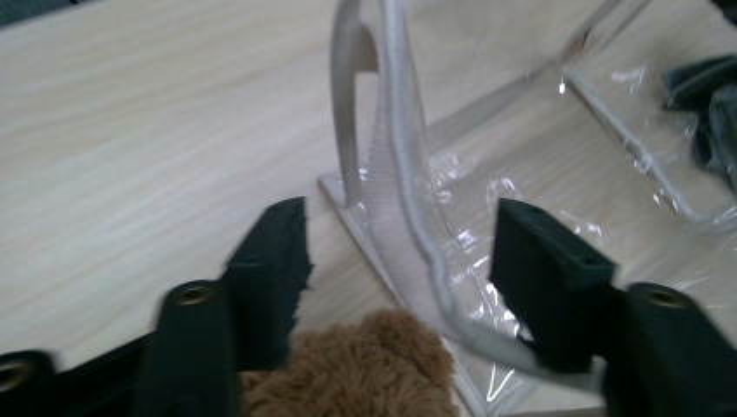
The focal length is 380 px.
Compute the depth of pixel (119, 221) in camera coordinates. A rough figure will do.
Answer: Maybe 0.25 metres.
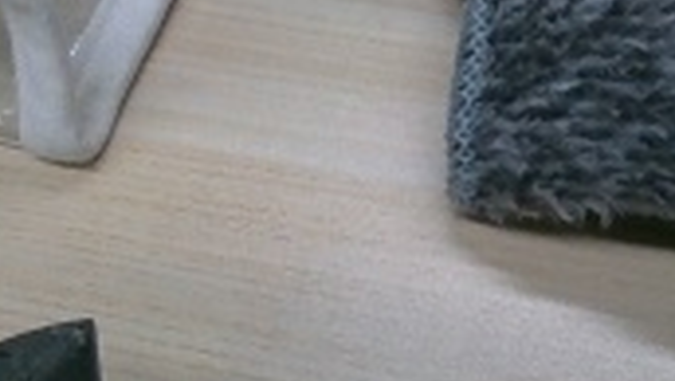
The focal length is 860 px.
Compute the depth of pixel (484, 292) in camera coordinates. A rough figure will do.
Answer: Maybe 0.11 metres.
